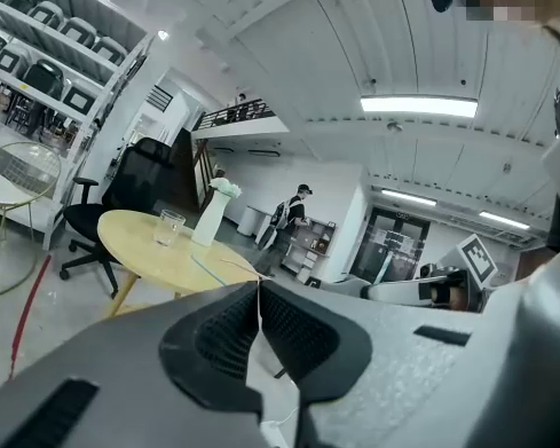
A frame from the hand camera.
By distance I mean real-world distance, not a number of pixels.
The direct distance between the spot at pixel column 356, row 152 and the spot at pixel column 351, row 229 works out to 1.72 metres.
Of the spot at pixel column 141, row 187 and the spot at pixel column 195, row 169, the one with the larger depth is the spot at pixel column 195, row 169.
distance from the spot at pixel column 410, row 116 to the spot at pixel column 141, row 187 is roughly 3.17 metres
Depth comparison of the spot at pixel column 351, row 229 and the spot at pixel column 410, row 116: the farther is the spot at pixel column 351, row 229.
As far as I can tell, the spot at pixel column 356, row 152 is 3.27 metres from the camera.
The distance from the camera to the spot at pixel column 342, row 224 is 3.44 metres.
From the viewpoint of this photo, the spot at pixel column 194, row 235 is 0.68 metres away.
